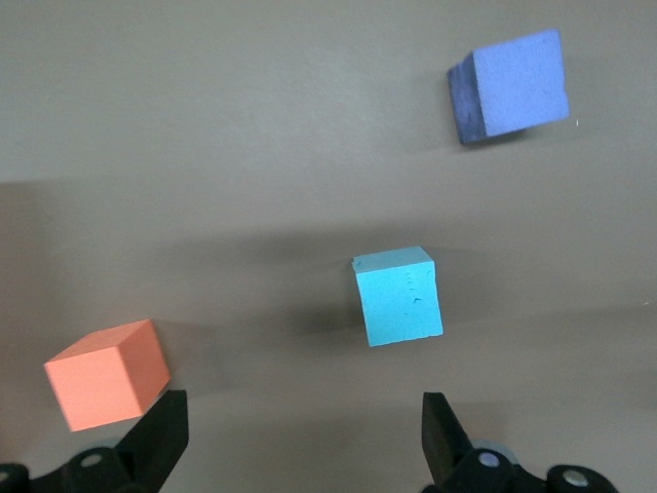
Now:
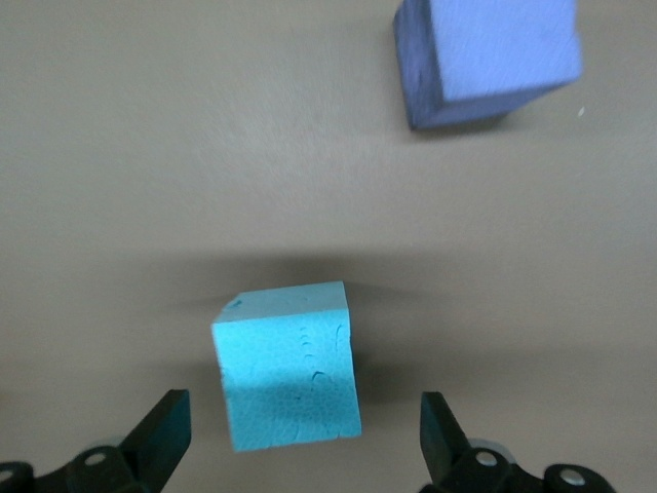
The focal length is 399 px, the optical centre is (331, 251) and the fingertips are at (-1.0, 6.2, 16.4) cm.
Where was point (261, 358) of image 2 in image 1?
[384, 292]
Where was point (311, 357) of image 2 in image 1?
[413, 289]
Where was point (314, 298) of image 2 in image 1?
[407, 256]
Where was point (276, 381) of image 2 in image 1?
[393, 305]
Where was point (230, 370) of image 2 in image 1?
[367, 299]
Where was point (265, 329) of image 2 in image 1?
[386, 275]
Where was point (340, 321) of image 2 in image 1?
[429, 269]
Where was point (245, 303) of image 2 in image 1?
[364, 262]
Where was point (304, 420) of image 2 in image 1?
[409, 326]
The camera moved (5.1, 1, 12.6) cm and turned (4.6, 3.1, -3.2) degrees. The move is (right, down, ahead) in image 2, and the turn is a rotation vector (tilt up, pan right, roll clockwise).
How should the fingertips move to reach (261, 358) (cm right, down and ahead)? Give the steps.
In image 1: (384, 292)
Lens distortion: small
With the camera's turn undone = (384, 292) rotated by (-4.6, -3.1, 3.2) degrees = (359, 327)
Parallax in x = 359 - 261 = 98 px
Pixels from centre = 359 - 331 = 28 px
Depth = (focal length * move right - pixels from centre * move ahead) / parallax = (399 * 5.1 - 28 * 12.6) / 98 = (2034.9 - 352.8) / 98 = 1682.1 / 98 = 17.2 cm
Right of the camera = (x - centre x) * depth / focal length = (261 - 331) * 17.2 / 399 = -3.0 cm
Down from the camera = (y - centre y) * depth / focal length = (358 - 251) * 17.2 / 399 = 4.6 cm
From the fingertips = (right, down, depth) - fingertips = (-3.0, 4.6, 17.2) - (-1.0, 6.2, 16.4) = (-2.0, -1.6, 0.8) cm
Is that point where the fingertips would close? maybe
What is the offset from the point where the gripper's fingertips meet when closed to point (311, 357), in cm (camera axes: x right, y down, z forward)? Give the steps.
In image 1: (413, 289)
Lens distortion: small
With the camera's turn undone = (413, 289) rotated by (-4.6, -3.1, 3.2) degrees = (388, 325)
Parallax in x = 388 - 311 = 77 px
Pixels from centre = 388 - 331 = 57 px
Depth = (focal length * move right - pixels from centre * move ahead) / parallax = (399 * 5.1 - 57 * 12.6) / 77 = (2034.9 - 718.2) / 77 = 1316.7 / 77 = 17.1 cm
Right of the camera = (x - centre x) * depth / focal length = (311 - 331) * 17.1 / 399 = -0.9 cm
Down from the camera = (y - centre y) * depth / focal length = (357 - 251) * 17.1 / 399 = 4.5 cm
From the fingertips = (right, down, depth) - fingertips = (-0.9, 4.5, 17.1) - (-1.0, 6.2, 16.4) = (0.1, -1.7, 0.7) cm
Is that point where the fingertips would close? maybe
